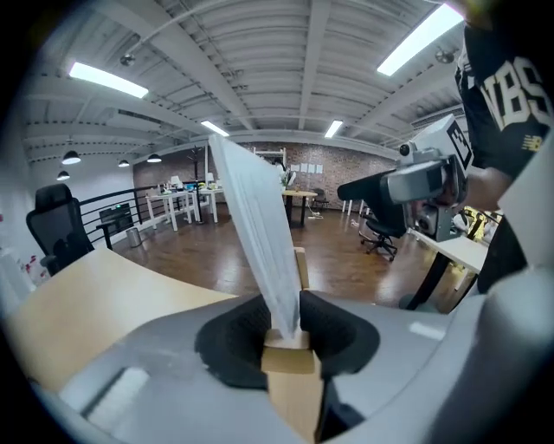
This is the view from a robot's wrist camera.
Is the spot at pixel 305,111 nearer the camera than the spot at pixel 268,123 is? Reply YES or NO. YES.
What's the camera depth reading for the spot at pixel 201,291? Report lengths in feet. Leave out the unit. 0.7
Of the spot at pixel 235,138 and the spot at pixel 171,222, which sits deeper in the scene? spot at pixel 235,138
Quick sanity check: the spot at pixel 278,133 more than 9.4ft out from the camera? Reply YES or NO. YES.
